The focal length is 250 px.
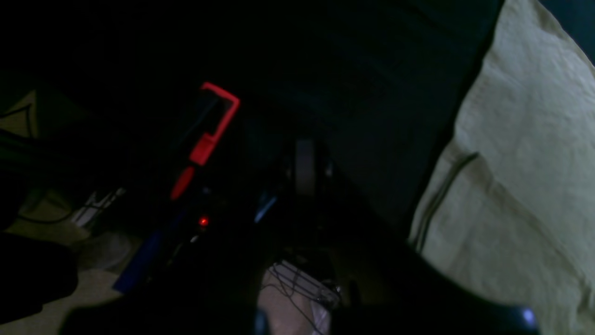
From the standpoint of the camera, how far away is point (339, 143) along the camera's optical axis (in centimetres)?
19.4

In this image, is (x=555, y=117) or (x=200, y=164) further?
(x=555, y=117)

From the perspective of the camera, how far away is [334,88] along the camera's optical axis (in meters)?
0.203

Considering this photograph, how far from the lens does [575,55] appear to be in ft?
0.847

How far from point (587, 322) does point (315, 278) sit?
23.4 cm

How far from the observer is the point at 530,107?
0.232 meters

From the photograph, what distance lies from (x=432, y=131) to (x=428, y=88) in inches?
1.54

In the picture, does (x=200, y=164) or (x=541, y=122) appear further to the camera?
(x=541, y=122)

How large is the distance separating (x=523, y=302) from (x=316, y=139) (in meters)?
0.204

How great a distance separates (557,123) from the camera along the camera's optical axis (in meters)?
0.234

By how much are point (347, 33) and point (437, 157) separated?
0.423 ft

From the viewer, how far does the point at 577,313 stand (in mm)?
198

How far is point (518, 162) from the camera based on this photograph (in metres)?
0.218

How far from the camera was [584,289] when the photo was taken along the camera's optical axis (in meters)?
0.204

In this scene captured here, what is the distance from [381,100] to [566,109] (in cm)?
19.3

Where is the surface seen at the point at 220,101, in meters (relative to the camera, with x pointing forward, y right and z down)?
(0.158, -0.051, -0.043)

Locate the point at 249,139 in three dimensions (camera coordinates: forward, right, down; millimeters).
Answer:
(183, -38, -22)

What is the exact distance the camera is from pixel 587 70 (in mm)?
257

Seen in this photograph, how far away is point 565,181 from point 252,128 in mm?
278

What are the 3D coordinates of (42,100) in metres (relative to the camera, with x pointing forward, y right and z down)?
(0.164, -0.173, -0.046)
